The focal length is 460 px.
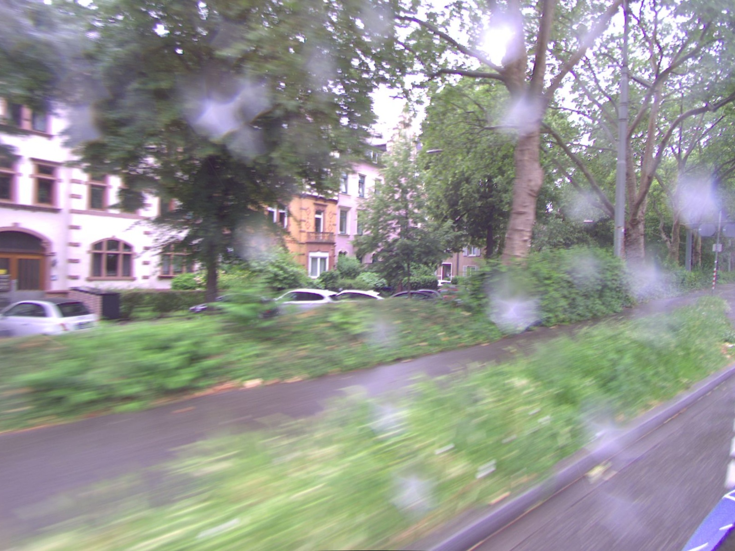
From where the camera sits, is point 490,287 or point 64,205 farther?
point 64,205

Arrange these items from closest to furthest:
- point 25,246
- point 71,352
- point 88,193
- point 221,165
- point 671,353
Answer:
point 71,352 → point 671,353 → point 221,165 → point 25,246 → point 88,193

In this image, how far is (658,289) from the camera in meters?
20.8

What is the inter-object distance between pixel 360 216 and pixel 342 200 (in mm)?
13629

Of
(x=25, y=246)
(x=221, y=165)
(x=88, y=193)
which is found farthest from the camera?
(x=88, y=193)

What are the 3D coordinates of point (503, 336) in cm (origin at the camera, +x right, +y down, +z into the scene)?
(267, 115, 887)

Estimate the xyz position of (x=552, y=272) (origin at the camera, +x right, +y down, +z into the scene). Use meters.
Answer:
(4.42, -0.07, 10.84)

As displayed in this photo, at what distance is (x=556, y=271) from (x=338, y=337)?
7034mm

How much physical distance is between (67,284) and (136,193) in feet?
42.4

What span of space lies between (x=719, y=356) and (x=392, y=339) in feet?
16.2

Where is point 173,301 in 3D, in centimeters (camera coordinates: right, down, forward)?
(-928, 121, 2203)

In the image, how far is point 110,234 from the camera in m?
25.8

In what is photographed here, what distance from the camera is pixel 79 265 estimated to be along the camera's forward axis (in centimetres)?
2474

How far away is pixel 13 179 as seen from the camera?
22.8m

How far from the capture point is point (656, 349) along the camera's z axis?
6.38m

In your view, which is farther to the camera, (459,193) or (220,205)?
(459,193)

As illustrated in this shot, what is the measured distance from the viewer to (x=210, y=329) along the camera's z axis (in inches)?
225

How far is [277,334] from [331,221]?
3329cm

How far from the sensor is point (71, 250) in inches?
962

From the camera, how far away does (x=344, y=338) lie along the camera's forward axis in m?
6.89

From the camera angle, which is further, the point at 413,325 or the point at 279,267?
the point at 279,267

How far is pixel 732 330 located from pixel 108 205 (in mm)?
17103

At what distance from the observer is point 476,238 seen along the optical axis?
38851 mm
